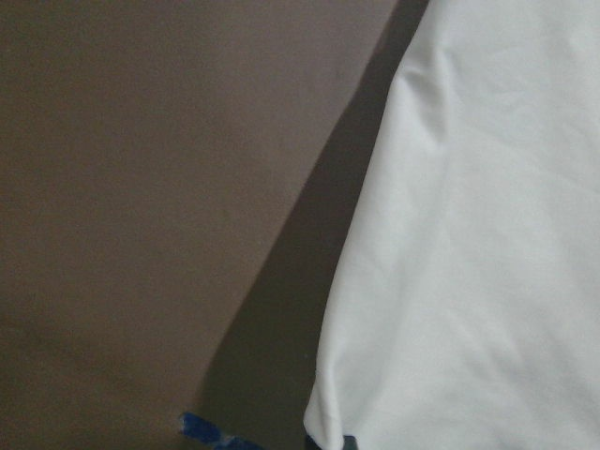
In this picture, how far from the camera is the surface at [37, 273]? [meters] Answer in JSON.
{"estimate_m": 0.189}
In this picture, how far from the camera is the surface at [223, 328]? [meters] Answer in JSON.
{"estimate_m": 0.197}
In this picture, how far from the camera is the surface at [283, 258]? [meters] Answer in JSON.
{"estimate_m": 0.197}
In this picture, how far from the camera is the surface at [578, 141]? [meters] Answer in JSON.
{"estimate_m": 0.201}
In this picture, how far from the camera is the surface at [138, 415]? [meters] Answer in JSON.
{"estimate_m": 0.197}
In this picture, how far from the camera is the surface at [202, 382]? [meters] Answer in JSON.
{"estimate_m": 0.198}
